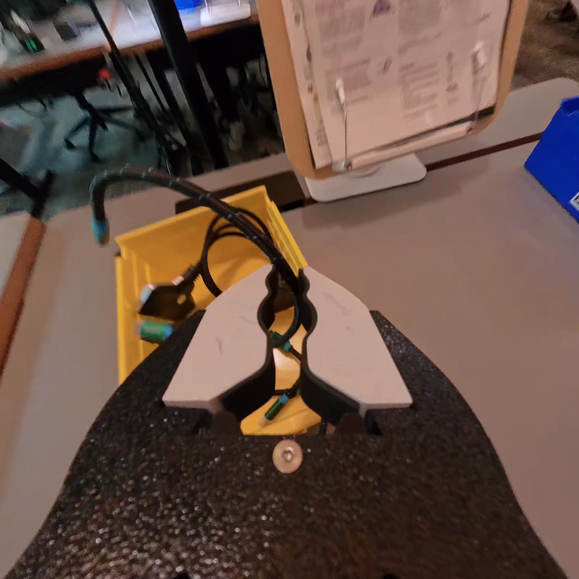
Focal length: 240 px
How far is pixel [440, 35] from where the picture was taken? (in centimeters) 30.2 cm
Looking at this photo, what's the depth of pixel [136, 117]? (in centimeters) 213.1 cm
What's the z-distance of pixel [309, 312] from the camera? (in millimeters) 98 mm
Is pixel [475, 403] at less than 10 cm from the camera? no
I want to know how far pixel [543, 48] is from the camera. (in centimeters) 204.7 cm
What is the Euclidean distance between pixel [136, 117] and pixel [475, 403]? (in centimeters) 292.1 cm
